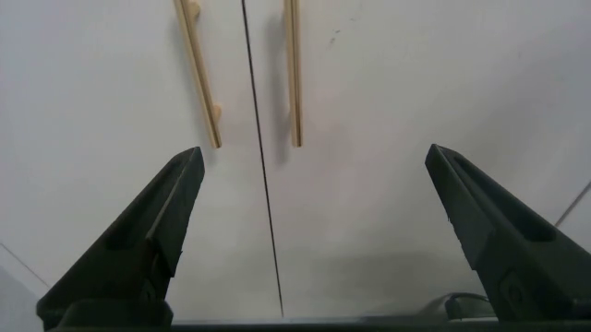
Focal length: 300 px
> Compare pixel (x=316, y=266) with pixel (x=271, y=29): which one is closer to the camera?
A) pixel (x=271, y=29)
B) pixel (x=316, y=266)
A
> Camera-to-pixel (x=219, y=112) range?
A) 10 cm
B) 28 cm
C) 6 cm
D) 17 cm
B
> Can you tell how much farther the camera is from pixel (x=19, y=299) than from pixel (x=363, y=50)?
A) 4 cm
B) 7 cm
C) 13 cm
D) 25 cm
D
